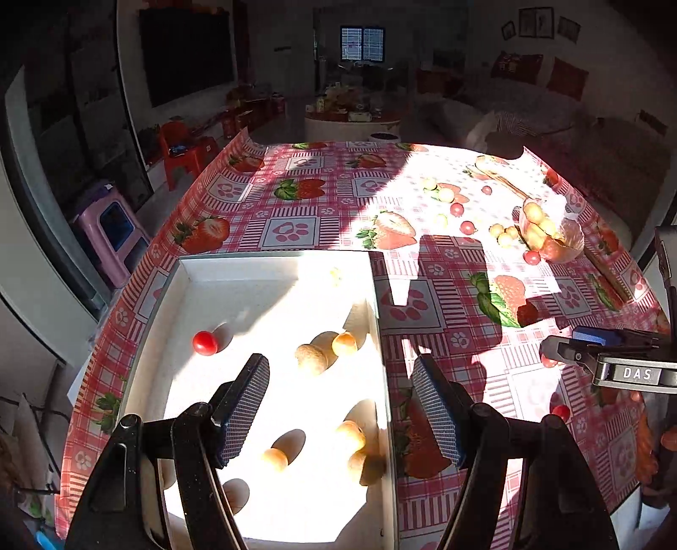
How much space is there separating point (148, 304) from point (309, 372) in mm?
198

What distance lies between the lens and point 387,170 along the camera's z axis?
0.472 metres

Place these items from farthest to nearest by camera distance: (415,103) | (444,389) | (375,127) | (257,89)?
(257,89) > (415,103) > (375,127) > (444,389)

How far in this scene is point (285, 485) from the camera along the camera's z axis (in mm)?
145

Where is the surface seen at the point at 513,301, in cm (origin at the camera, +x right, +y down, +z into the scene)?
(20.5, 1.4, 26.1)

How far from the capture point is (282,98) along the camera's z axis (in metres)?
2.795

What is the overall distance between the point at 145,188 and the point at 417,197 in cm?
201.6

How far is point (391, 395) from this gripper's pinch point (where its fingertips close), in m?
0.094

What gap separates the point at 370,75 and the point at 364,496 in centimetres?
318.7

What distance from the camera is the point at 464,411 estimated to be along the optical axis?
0.239 ft

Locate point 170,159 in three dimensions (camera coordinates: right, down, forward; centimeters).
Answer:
(-128.5, -97.6, 147.9)

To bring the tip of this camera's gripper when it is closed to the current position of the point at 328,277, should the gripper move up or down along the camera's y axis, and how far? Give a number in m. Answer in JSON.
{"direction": "up", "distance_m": 0.047}

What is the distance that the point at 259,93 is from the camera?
9.084 feet

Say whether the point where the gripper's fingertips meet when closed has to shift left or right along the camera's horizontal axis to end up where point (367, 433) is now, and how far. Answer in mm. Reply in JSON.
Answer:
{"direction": "right", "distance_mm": 20}

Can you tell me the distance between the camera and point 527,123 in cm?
102.1

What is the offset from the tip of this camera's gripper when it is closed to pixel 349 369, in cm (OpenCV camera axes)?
(0.7, 3.2, 8.0)

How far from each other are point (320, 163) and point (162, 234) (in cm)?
34.7

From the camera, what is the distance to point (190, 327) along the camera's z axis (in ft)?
0.762

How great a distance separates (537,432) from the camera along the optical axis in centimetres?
5.6

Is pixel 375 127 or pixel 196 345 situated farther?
pixel 375 127

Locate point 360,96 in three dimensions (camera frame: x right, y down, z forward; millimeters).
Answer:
(146, -1471, 1599)

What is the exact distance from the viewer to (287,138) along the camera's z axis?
2273mm

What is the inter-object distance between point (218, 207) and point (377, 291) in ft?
0.951

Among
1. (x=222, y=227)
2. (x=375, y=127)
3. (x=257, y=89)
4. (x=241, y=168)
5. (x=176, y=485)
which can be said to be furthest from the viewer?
(x=257, y=89)

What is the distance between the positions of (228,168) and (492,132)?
1561mm

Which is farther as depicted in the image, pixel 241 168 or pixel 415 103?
pixel 415 103

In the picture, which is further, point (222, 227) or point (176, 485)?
point (222, 227)
